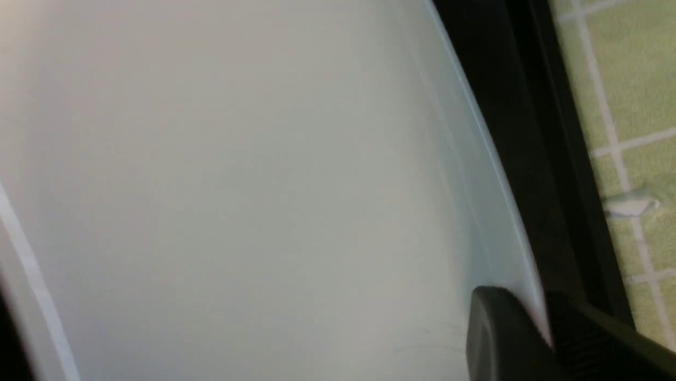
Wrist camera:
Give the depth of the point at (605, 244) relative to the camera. Around 16.2 centimetres
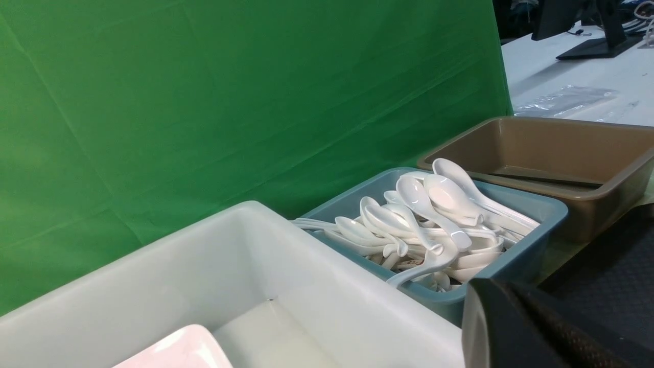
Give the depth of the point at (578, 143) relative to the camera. Around 73.9 centimetres
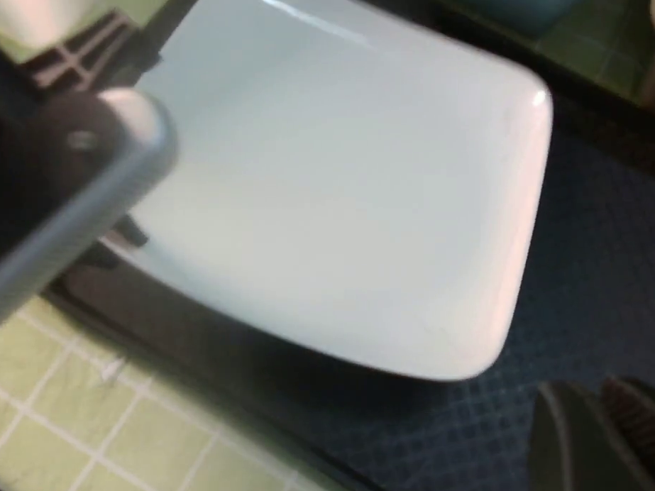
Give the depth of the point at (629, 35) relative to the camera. Around 46.8 centimetres
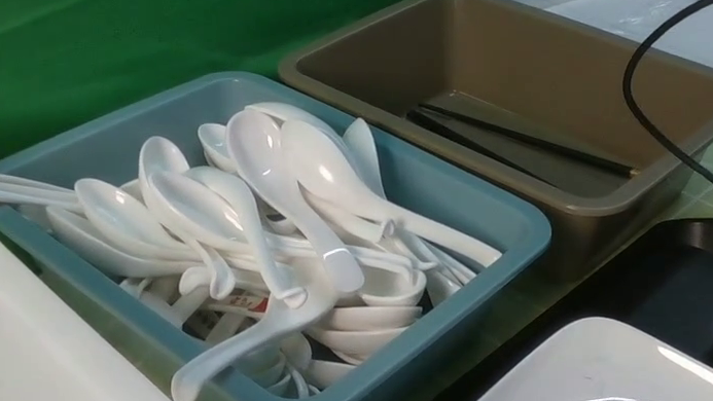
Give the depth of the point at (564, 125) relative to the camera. Around 79.2 centimetres
